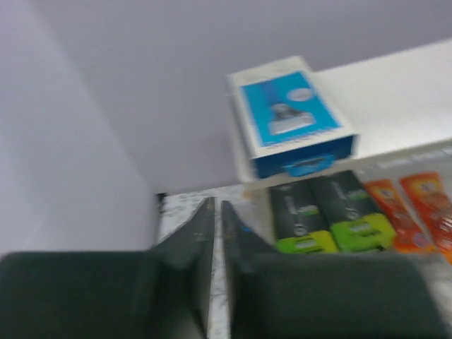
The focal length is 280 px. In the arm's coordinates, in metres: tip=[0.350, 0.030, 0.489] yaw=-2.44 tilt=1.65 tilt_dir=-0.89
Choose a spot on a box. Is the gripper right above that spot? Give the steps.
Box: pixel (360, 227)
Going straight down, the gripper lands at: (245, 292)
Offset right in the picture ~ 0.192 m
Offset up in the picture ~ 0.187 m
Picture right, in the arm's axes = (cos(yaw), sin(yaw)) = (cos(-2.44), sin(-2.44)) = (-0.764, -0.645)
Picture up, in the arm's axes = (-sin(yaw), cos(yaw)) = (0.645, -0.764)
Move = offset right * picture right + offset up * picture up = 0.192 * (-0.764, -0.645) + 0.187 * (0.645, -0.764) = (-0.026, -0.267) m
New position = tip + move = (0.350, 0.030) + (-0.026, -0.267) = (0.324, -0.237) m
Distance to move = sqrt((-0.026)**2 + (-0.267)**2) = 0.268 m
Lined up (within 0.02 m)? 0.268 >= 0.02, so no
